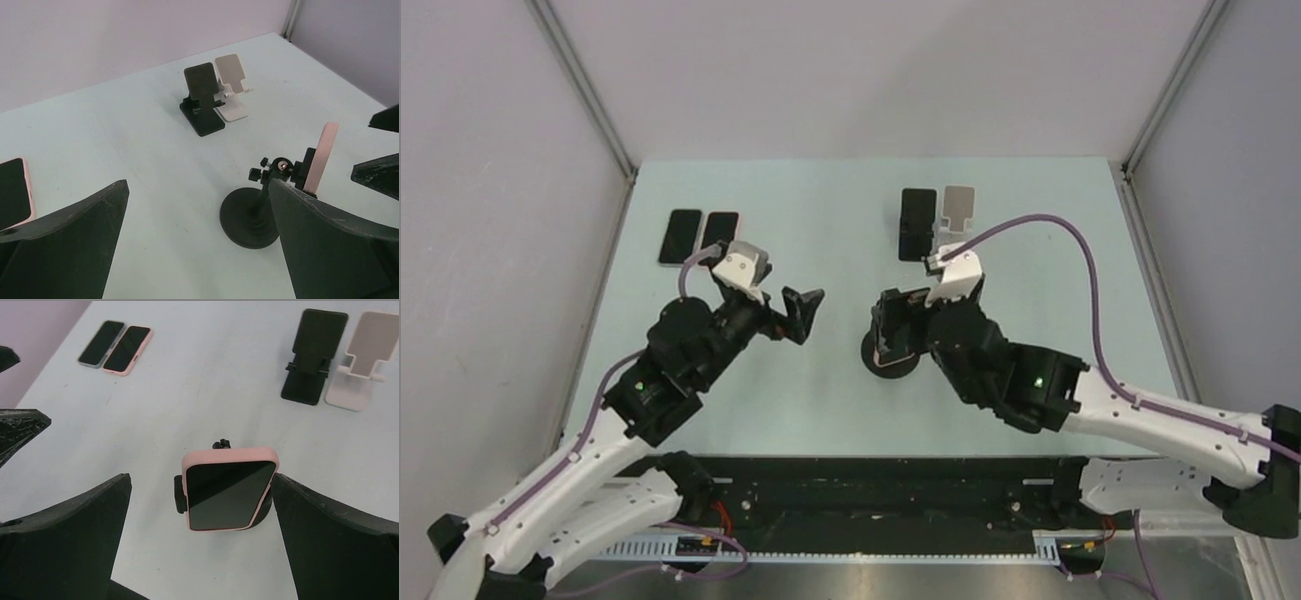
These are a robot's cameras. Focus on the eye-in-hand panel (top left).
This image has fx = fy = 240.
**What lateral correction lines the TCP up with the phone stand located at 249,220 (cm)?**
right 8.7 centimeters

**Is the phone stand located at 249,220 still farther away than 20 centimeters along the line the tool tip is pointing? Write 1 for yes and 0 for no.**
0

